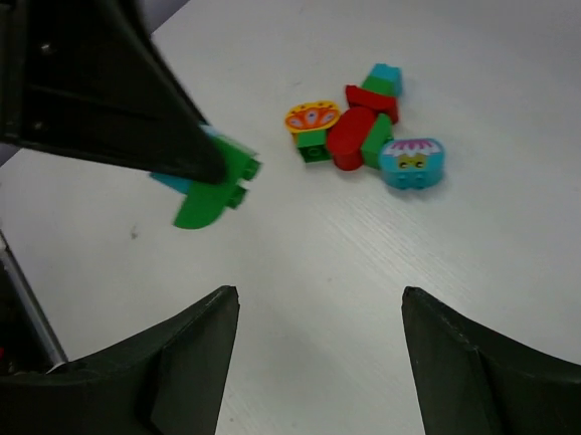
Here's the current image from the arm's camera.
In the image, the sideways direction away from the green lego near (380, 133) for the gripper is left.
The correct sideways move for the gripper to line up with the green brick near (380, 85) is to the right.
